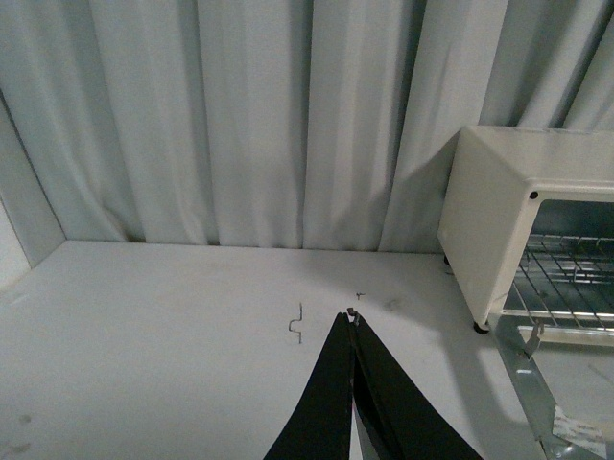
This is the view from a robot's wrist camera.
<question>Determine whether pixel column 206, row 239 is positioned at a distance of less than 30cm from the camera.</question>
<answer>nope</answer>
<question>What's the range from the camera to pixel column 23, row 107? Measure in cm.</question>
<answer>49.0cm</answer>
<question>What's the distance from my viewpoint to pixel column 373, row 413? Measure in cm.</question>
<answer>7.1cm</answer>
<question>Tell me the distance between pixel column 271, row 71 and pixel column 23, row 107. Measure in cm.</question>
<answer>32.6cm</answer>
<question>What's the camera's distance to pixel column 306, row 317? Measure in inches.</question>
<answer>18.9in</answer>
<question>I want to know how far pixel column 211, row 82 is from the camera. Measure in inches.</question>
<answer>18.2in</answer>
